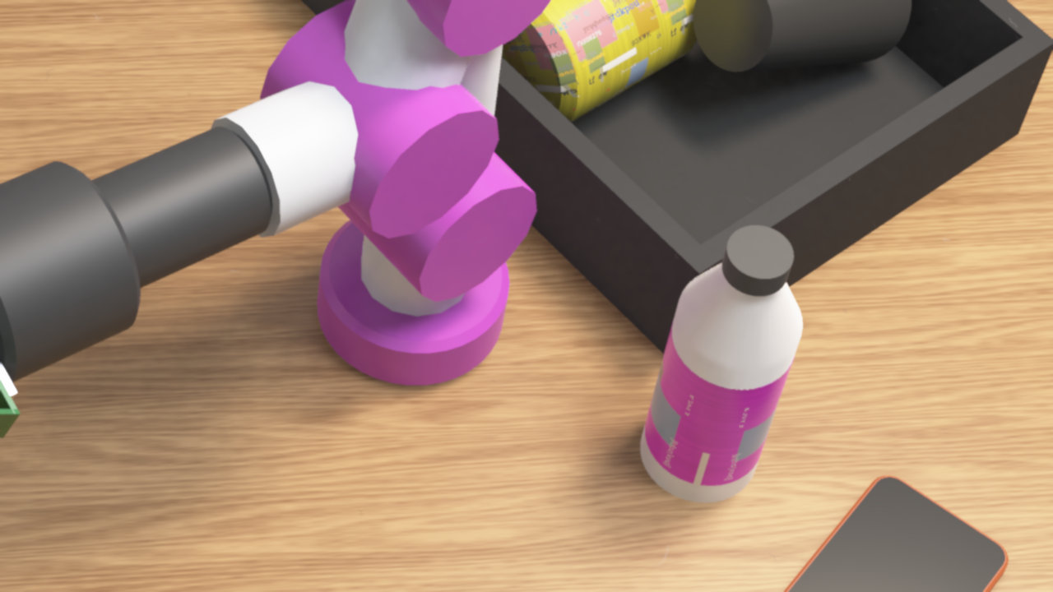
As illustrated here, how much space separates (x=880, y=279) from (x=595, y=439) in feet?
0.62

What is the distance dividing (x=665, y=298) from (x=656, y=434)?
0.253 ft

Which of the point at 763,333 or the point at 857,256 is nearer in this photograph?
the point at 763,333

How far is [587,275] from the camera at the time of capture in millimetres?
1374

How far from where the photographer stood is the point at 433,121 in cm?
112.3

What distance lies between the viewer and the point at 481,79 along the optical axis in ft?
3.85

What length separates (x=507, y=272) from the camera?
1.33m

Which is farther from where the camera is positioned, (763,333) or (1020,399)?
(1020,399)

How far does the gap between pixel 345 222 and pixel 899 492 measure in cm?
31.2

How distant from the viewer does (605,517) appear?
1.29 metres

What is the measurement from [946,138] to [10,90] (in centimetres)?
48.7

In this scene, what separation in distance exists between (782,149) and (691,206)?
0.07 metres

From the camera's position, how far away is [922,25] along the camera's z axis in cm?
147.1

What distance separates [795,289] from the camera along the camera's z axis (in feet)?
4.56

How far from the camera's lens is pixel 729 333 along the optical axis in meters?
1.21

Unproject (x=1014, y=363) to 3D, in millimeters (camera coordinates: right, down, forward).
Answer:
(249, 35, 1377)

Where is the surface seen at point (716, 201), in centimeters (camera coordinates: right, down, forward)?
(9.9, -5.0, 141.4)

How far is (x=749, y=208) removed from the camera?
1414mm

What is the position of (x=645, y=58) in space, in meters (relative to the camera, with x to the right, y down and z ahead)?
(0.062, -0.123, 1.404)

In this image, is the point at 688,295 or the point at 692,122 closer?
the point at 688,295

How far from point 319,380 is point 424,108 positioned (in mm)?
234
